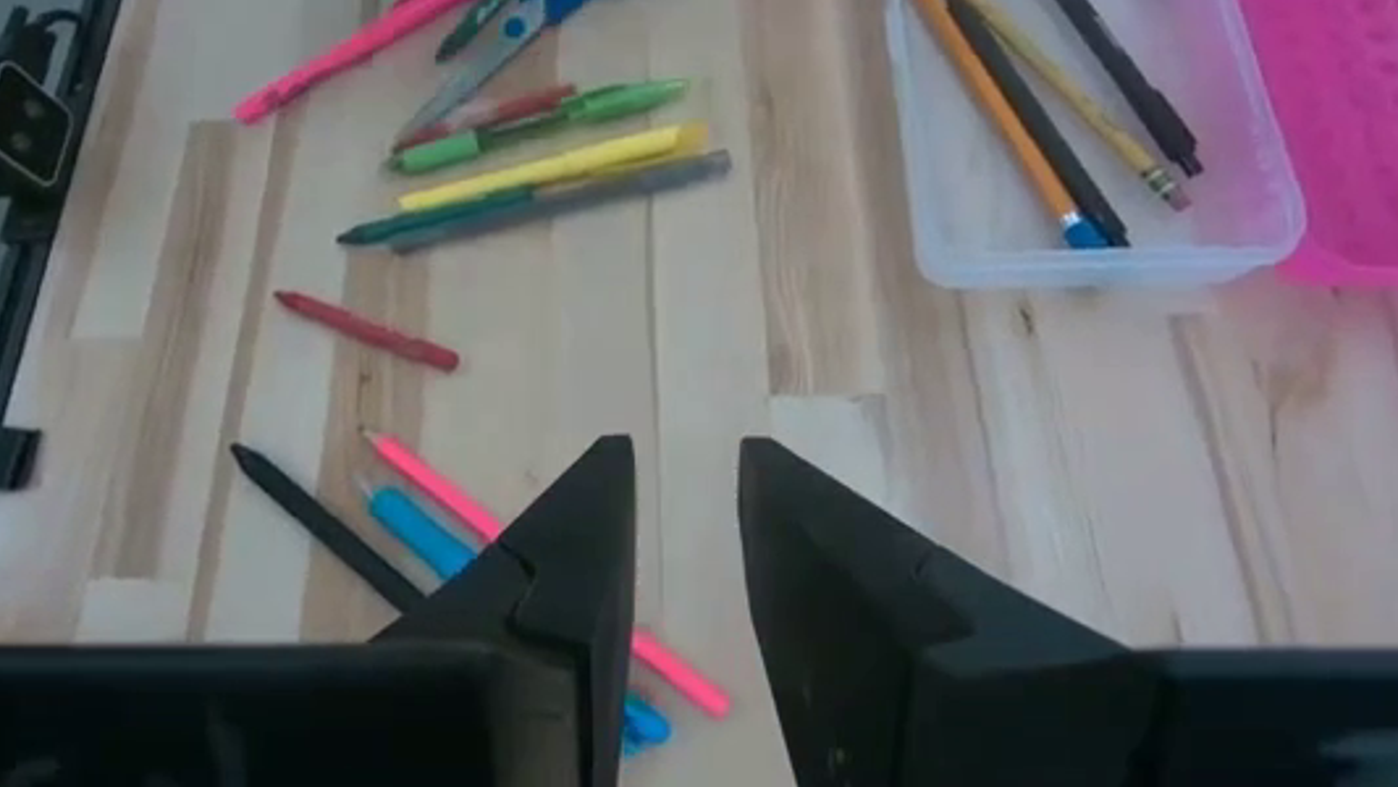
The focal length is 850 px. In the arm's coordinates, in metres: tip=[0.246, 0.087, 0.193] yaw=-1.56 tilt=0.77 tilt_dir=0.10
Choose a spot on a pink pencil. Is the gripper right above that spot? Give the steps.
Pink pencil: at (659, 657)
Where the gripper would land: (685, 608)
Gap right in the picture ≈ -0.009 m
Gap up in the picture ≈ -0.016 m
Picture right, in the arm's axes = (cos(yaw), sin(yaw)) = (cos(-1.56), sin(-1.56)) = (0.011, -1.000)
Picture up, in the arm's axes = (-sin(yaw), cos(yaw)) = (1.000, 0.011)
Move = gap right · picture right + gap up · picture up = -0.009 · (0.011, -1.000) + (-0.016) · (1.000, 0.011) = (-0.016, 0.009) m
Goal = tip + move = (0.246, 0.087) + (-0.016, 0.009) = (0.230, 0.096) m
Length of the move = √((-0.016)² + 0.009²) = 0.018 m
Lined up (within 0.02 m)? 0.018 < 0.02, so yes
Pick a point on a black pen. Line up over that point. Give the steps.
Black pen: at (1160, 119)
Where the gripper would land: (685, 608)
Gap right in the picture ≈ 0.199 m
Gap up in the picture ≈ 0.187 m
Picture right, in the arm's axes = (cos(yaw), sin(yaw)) = (cos(-1.56), sin(-1.56)) = (0.011, -1.000)
Picture up, in the arm's axes = (-sin(yaw), cos(yaw)) = (1.000, 0.011)
Move = gap right · picture right + gap up · picture up = 0.199 · (0.011, -1.000) + 0.187 · (1.000, 0.011) = (0.189, -0.197) m
Goal = tip + move = (0.246, 0.087) + (0.189, -0.197) = (0.435, -0.110) m
Length of the move = √(0.189² + (-0.197)²) = 0.273 m
Lined up to begin with (within 0.02 m)? 0.273 ≥ 0.02, so no
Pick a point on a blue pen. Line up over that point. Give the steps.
Blue pen: at (397, 512)
Where the gripper would land: (685, 608)
Gap right in the picture ≈ -0.106 m
Gap up in the picture ≈ 0.034 m
Picture right, in the arm's axes = (cos(yaw), sin(yaw)) = (cos(-1.56), sin(-1.56)) = (0.011, -1.000)
Picture up, in the arm's axes = (-sin(yaw), cos(yaw)) = (1.000, 0.011)
Move = gap right · picture right + gap up · picture up = -0.106 · (0.011, -1.000) + 0.034 · (1.000, 0.011) = (0.033, 0.106) m
Goal = tip + move = (0.246, 0.087) + (0.033, 0.106) = (0.279, 0.193) m
Length of the move = √(0.033² + 0.106²) = 0.111 m
Lined up to begin with (within 0.02 m)? 0.111 ≥ 0.02, so no
